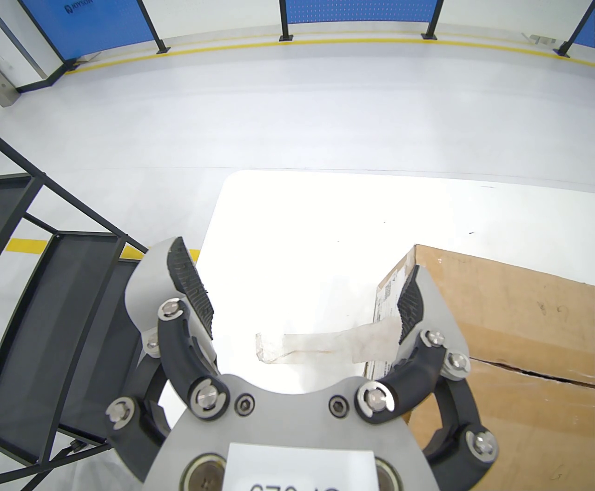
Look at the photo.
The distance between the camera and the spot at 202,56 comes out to 2.17 meters.
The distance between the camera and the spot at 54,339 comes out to 0.71 meters.
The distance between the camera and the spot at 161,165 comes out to 1.51 meters.
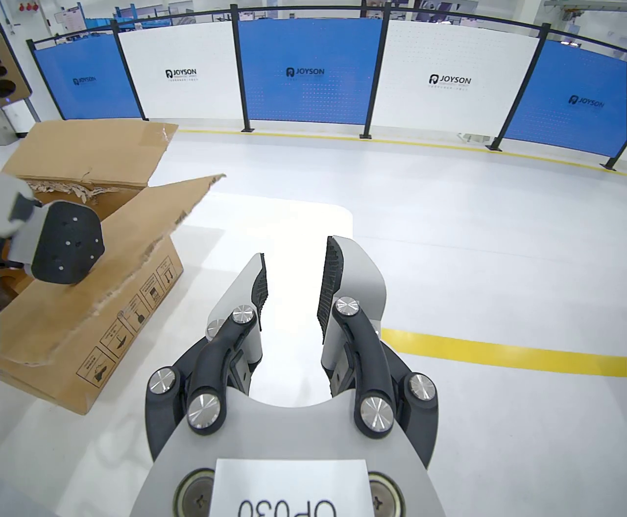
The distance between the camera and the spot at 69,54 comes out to 2.52 meters.
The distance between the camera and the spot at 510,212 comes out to 1.60 meters.
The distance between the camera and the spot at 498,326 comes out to 0.97 meters.
